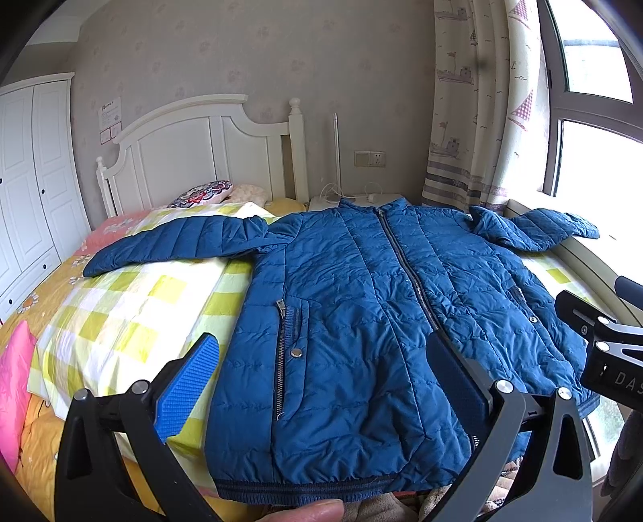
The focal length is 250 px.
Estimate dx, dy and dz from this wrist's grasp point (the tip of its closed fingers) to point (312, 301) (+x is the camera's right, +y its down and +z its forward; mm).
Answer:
(-15, 14, 220)

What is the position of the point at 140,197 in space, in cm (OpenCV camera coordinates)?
(-127.8, -48.6, 133.6)

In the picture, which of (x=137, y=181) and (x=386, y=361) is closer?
(x=386, y=361)

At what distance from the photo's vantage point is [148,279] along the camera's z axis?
382 mm

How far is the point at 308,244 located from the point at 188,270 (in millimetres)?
241

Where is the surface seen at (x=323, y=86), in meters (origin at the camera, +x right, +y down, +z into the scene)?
(-0.001, -0.956, 1.065)

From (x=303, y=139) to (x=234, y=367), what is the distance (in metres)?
1.23

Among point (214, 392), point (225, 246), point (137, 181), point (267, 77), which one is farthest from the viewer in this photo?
point (137, 181)

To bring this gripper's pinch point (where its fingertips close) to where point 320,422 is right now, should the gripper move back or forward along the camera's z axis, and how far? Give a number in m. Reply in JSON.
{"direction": "forward", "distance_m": 0.070}

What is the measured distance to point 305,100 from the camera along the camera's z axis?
43.46 inches

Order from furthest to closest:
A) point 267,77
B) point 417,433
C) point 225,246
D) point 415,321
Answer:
point 267,77 > point 225,246 > point 415,321 > point 417,433

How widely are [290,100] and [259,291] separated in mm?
1184

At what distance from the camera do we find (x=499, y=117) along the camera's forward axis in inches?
20.61

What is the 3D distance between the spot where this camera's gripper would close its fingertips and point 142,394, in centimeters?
9.5

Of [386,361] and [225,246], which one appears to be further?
[225,246]

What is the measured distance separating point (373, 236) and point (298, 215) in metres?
0.21

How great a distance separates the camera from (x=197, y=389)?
0.08m

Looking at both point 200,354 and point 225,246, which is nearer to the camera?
point 200,354

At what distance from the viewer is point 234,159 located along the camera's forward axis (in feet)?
4.08

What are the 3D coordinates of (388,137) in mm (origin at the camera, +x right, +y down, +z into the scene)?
(358, -716, 1203)

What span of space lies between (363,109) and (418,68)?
1.405 ft

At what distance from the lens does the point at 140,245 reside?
1.387 ft

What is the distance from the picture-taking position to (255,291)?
370 mm

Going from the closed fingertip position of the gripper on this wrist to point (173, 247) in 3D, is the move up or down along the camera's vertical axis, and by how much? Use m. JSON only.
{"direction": "up", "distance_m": 0.072}

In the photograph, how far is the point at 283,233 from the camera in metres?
0.54

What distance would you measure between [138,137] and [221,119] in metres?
0.64

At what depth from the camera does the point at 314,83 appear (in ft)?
3.46
